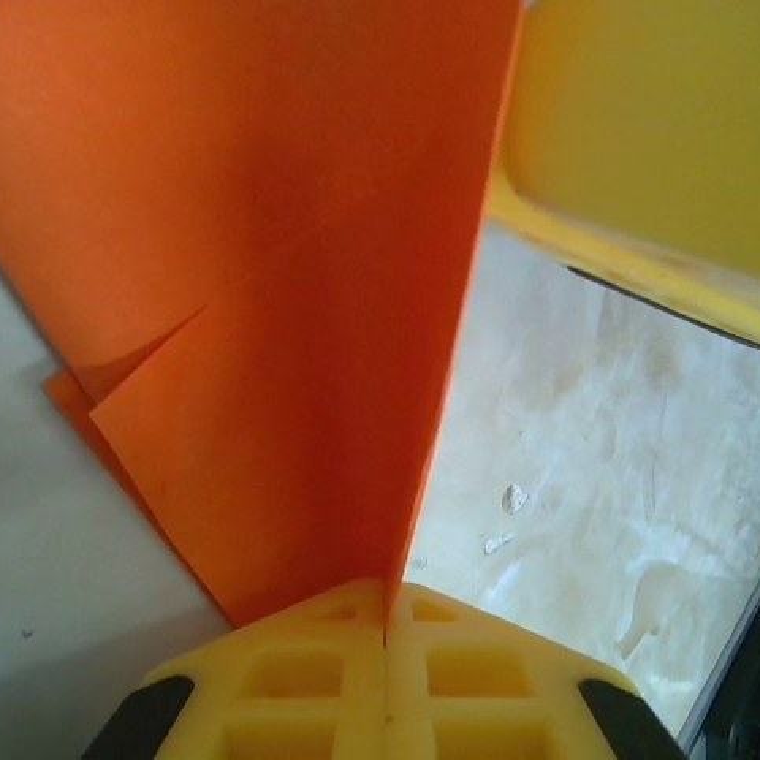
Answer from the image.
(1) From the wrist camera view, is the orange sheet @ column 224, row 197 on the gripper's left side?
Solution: Yes.
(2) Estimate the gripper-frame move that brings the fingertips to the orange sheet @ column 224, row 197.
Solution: Left: 2.0 cm; up: 5.9 cm; forward: 0.9 cm.
